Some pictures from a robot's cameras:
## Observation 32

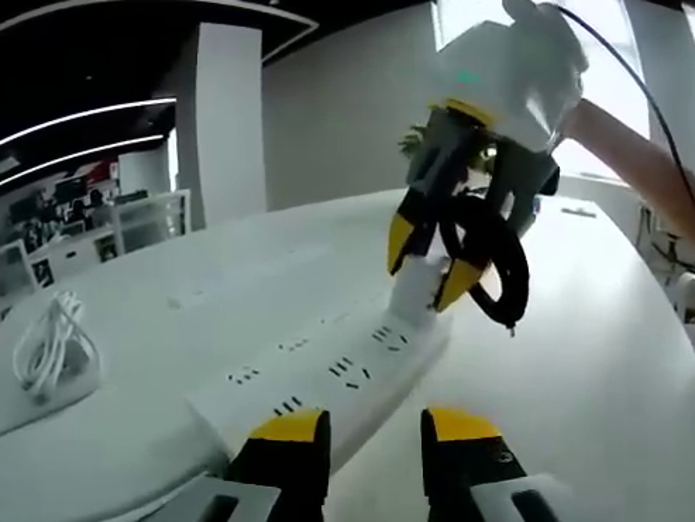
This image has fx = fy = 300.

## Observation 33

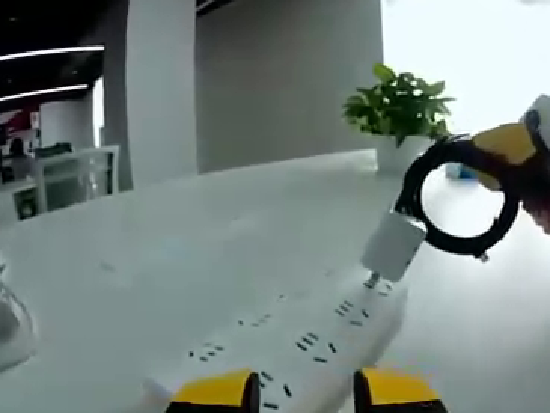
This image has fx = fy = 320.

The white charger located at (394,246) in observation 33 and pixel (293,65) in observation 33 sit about 288.6 centimeters from each other.
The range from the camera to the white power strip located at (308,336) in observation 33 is 18.6 centimeters.
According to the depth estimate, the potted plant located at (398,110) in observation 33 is 88.9 centimeters from the camera.
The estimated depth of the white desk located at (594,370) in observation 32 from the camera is 16.6 centimeters.
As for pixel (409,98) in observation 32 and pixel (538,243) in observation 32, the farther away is pixel (409,98) in observation 32.
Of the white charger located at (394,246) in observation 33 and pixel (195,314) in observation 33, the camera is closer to the white charger located at (394,246) in observation 33.
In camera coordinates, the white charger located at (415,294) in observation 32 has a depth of 21.3 centimeters.
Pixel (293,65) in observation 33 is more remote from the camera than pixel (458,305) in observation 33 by 252.3 centimeters.
